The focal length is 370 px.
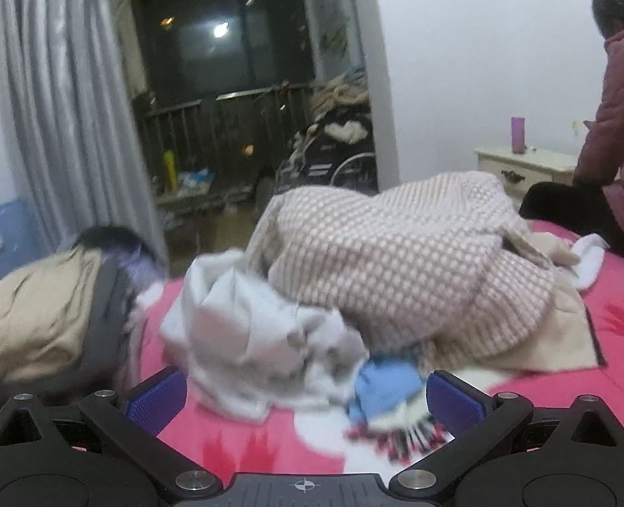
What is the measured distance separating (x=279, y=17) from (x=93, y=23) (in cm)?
220.2

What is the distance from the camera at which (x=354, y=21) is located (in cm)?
214.6

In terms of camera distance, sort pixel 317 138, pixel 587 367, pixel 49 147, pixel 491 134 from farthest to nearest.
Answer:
pixel 317 138, pixel 491 134, pixel 49 147, pixel 587 367

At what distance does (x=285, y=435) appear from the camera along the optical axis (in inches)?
13.90

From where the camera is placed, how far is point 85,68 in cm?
114.6

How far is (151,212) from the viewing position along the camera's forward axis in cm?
149.0

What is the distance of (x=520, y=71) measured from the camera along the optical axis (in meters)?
1.535

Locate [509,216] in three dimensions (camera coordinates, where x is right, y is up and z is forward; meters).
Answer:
(0.267, 0.054, 0.453)

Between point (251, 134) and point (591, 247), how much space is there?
2.847 meters

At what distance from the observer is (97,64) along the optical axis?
115.8cm

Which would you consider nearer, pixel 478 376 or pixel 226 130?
pixel 478 376

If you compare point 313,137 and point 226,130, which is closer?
point 313,137

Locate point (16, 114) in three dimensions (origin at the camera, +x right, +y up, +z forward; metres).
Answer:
(-1.236, 0.619, 1.121)

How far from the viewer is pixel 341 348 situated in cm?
38.2

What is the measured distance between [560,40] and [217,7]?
271.2 cm

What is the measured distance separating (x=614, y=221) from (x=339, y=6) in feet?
8.056

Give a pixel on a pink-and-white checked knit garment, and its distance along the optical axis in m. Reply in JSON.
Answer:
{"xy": [404, 260], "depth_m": 0.371}

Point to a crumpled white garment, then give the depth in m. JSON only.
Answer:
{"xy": [254, 334], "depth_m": 0.374}

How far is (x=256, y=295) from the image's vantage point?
420 millimetres
